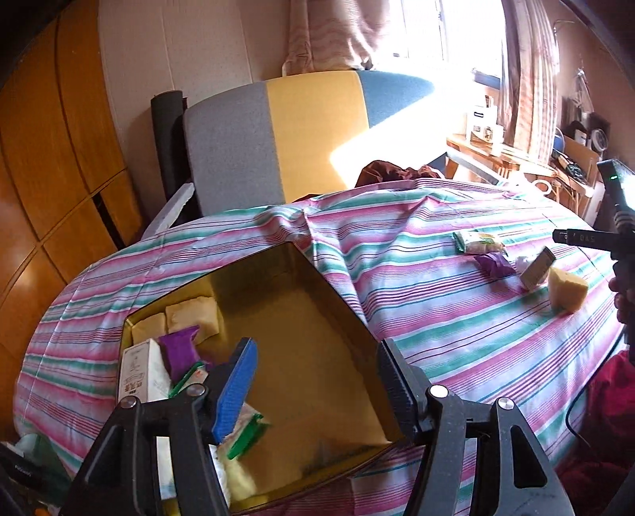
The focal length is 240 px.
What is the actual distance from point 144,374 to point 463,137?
1.584 m

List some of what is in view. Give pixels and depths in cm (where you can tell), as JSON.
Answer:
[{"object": "yellow sponge", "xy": [567, 291]}, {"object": "gold tin", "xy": [301, 318], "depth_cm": 30.3}, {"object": "striped tabletop", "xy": [456, 318], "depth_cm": 26.9}]

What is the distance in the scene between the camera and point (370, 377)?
0.768 feet

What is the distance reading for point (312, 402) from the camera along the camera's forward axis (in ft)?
0.730

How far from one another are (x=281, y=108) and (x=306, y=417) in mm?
991

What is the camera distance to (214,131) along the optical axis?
0.802 meters

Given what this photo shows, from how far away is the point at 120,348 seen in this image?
0.230 m

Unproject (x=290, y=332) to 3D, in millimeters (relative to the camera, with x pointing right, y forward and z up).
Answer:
(-31, 289, -66)

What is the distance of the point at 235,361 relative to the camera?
0.303 ft

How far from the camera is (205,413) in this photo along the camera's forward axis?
65mm

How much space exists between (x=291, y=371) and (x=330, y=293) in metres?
0.096

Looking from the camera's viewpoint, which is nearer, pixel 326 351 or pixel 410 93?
pixel 326 351

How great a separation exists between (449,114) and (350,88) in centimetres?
61.7

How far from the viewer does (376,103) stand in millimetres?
791

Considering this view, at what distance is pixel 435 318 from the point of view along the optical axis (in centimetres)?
27.2

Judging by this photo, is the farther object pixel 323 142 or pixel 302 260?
pixel 323 142

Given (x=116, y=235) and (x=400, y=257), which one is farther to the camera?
(x=116, y=235)

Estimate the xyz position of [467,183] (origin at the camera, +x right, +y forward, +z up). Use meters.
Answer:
(0.412, 0.533, 0.256)
